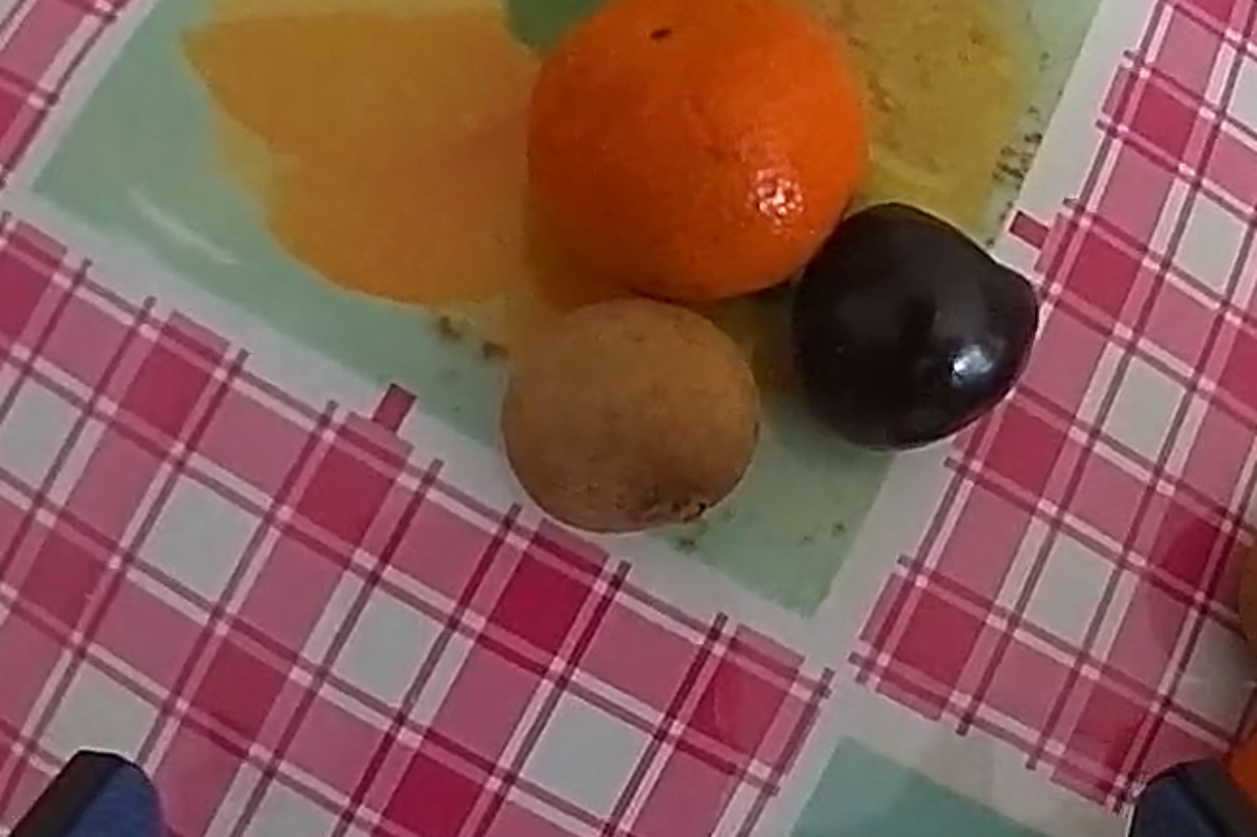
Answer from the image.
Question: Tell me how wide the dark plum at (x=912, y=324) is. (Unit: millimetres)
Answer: 26 millimeters

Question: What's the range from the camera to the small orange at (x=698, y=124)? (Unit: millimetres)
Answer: 116 millimeters

